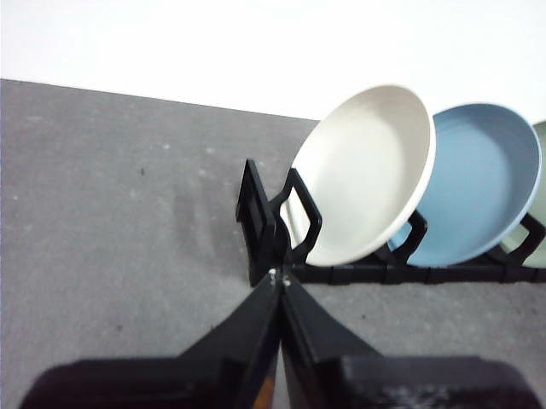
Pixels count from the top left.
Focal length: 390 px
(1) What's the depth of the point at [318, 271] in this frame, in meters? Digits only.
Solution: 0.399
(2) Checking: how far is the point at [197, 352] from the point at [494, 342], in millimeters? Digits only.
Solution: 397
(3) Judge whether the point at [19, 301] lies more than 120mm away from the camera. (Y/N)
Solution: Y.
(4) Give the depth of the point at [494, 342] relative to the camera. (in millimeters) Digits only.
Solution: 386
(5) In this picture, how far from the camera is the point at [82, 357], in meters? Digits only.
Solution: 0.281
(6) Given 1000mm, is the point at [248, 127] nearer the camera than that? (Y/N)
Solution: Y.
